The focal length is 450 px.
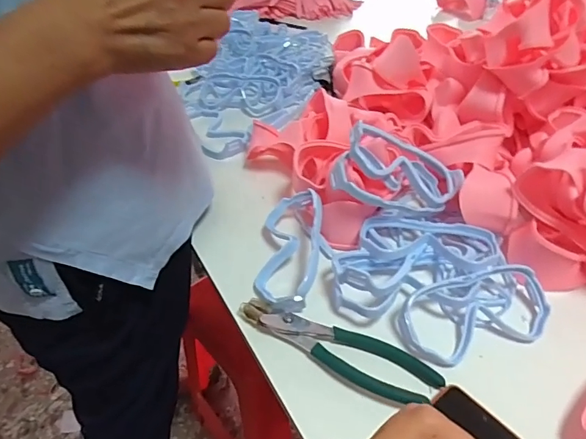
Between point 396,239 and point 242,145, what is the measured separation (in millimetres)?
293

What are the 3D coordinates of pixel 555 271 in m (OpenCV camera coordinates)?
(0.285, 0.057, 0.491)

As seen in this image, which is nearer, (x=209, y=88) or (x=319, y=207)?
(x=319, y=207)

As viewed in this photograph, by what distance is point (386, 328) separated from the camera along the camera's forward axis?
468mm

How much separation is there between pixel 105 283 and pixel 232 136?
0.33m

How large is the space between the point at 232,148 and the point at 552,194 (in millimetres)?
439

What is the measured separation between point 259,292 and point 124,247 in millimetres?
150

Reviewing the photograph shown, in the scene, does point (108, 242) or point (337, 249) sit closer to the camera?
point (108, 242)

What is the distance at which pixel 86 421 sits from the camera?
2.355 ft

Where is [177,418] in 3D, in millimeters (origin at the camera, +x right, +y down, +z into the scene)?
(-305, 526, 1197)

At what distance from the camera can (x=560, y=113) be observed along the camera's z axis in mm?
598

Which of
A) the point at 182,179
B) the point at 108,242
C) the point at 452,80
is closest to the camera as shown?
the point at 108,242

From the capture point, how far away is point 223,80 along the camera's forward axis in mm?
855

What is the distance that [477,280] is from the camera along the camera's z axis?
0.46 meters

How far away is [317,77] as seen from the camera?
2.954ft

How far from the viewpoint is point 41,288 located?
0.45 meters

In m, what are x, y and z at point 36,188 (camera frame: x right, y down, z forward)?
(-0.227, -0.028, 0.402)

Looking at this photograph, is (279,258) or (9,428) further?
(9,428)

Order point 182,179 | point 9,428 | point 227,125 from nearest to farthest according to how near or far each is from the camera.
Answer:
point 182,179, point 227,125, point 9,428

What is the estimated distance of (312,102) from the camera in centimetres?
72.5

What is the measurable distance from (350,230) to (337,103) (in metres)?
0.22

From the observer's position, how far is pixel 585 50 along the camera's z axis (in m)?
0.56

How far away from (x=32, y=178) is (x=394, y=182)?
0.38 metres
